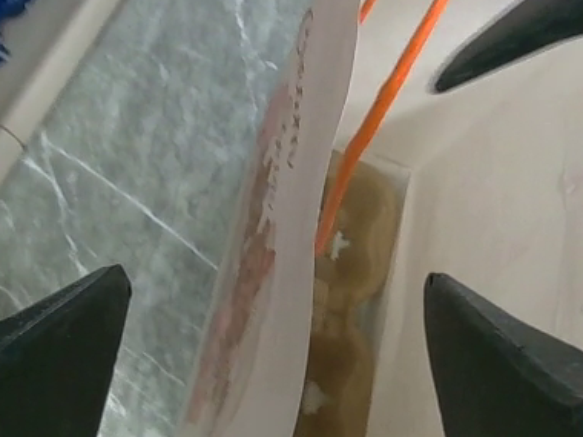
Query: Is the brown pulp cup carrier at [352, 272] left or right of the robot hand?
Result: That's right.
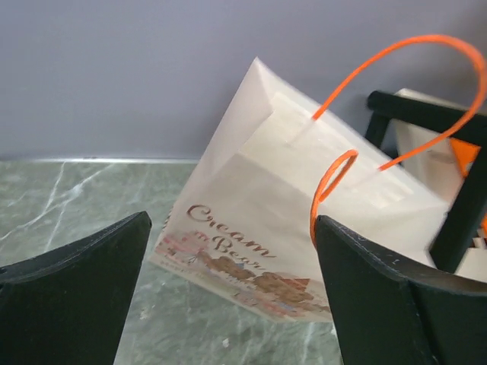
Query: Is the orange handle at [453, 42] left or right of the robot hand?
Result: That's right.
